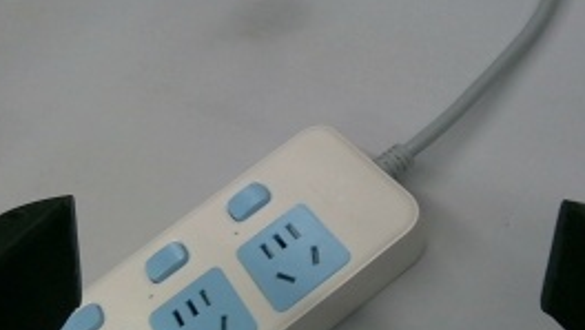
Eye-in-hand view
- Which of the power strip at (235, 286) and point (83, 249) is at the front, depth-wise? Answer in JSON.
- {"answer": "power strip at (235, 286)"}
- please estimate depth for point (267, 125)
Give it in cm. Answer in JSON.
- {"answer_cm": 26.5}
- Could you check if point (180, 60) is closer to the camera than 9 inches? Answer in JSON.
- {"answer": false}
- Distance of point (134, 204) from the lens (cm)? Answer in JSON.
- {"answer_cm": 25.9}
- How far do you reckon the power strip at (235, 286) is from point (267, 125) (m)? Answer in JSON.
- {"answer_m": 0.109}
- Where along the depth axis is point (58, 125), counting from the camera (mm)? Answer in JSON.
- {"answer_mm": 322}
